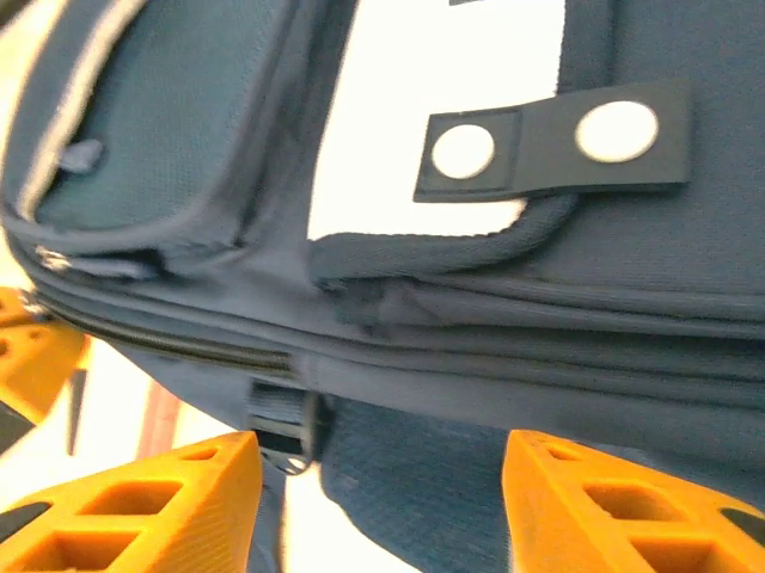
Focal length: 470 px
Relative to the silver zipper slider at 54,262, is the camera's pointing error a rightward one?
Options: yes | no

yes

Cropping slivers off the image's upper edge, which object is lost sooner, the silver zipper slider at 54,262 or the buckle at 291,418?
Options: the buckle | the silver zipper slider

the silver zipper slider

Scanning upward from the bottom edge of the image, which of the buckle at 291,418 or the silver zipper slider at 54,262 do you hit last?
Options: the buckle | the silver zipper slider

the silver zipper slider

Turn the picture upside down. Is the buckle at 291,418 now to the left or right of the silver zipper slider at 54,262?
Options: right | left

left

